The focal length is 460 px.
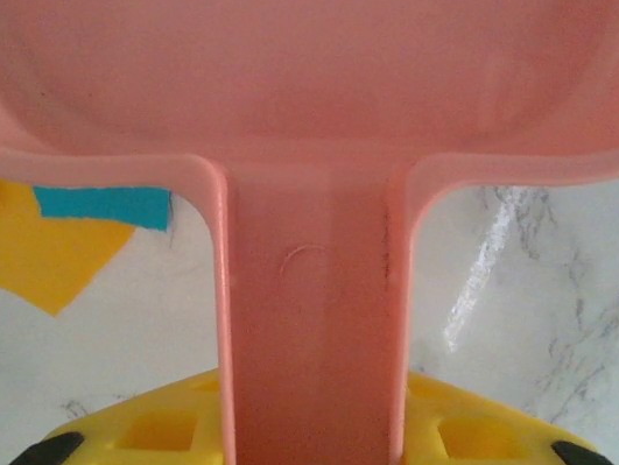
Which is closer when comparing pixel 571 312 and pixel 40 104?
pixel 40 104

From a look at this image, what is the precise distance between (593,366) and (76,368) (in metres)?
0.178

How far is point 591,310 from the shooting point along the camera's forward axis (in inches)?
5.82

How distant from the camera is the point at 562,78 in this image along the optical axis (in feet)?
0.289

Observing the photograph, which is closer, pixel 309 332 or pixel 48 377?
pixel 309 332

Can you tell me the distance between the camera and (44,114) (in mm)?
89

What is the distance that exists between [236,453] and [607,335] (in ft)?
0.466

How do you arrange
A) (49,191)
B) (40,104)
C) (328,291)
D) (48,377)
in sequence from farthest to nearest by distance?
(48,377), (49,191), (40,104), (328,291)

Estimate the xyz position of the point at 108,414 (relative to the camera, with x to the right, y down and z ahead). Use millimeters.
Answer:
(-34, 31, 76)

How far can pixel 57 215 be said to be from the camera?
0.133 metres

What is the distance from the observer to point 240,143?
0.298ft

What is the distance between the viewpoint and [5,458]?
16.6 cm

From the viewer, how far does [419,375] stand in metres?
0.086

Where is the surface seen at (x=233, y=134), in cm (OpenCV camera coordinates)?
(-1.5, -1.9, 9.1)

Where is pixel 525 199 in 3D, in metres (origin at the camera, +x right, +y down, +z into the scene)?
(0.064, -0.010, 0.134)

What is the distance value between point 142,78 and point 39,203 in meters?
0.066

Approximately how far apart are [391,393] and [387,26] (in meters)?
0.068

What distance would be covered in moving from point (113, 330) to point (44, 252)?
3.2 cm

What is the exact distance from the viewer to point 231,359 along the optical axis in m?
0.060

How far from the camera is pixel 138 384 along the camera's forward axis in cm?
15.5

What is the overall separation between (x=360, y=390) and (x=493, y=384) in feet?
0.382

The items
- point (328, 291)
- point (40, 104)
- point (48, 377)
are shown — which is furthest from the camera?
point (48, 377)

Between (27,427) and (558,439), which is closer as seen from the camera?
(558,439)
